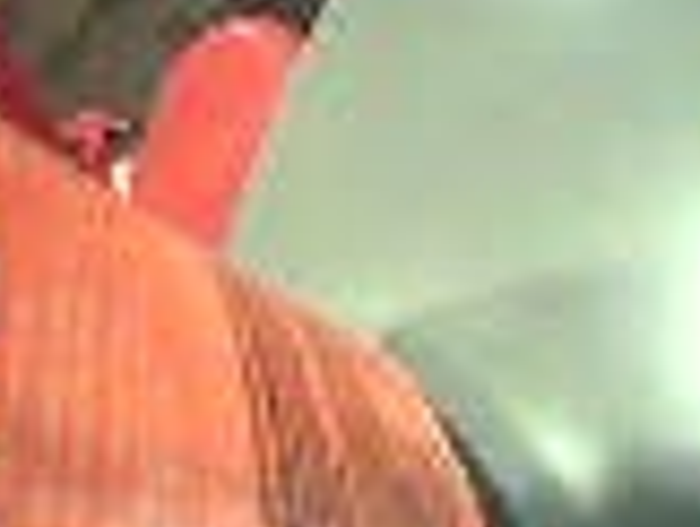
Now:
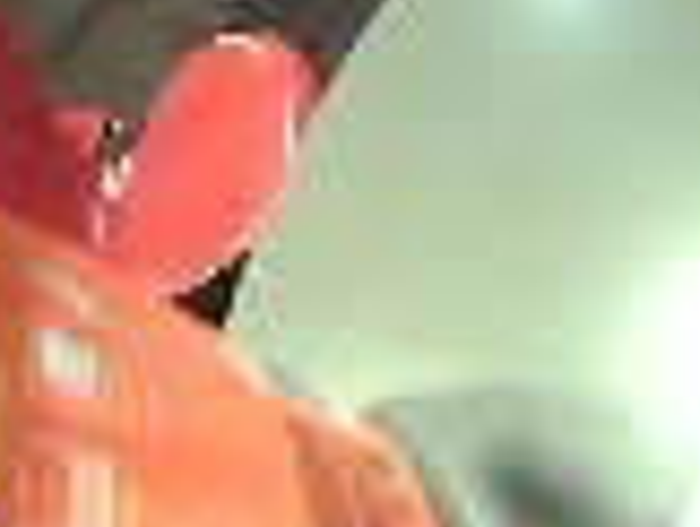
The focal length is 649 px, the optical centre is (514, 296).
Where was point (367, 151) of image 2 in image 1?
[351, 102]
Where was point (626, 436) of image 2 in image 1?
[658, 387]
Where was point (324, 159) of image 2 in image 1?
[307, 117]
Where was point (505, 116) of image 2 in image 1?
[497, 48]
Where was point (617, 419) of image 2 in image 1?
[646, 368]
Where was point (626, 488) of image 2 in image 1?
[662, 447]
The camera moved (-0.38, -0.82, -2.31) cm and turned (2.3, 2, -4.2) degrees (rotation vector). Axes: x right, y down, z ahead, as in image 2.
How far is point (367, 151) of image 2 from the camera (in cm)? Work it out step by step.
In image 1: (351, 102)
Lens distortion: too large to triangulate
Depth by eye ≈ 25.4 cm
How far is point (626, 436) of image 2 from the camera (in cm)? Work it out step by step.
In image 1: (658, 387)
Lens distortion: small
Corrected for the turn = (658, 387) rotated by (-2.3, -2, 4.2) degrees = (627, 422)
Parallax in y = 422 - 436 = -14 px
Pixels from centre = 422 - 296 = 126 px
Depth = (focal length · move down - pixels from centre · move ahead) / parallax = (649 · (-0.82) - 126 · (-2.31)) / (-14) = (-532.18 - (-291.06)) / (-14) = -241.12 / (-14) = 17.2 cm
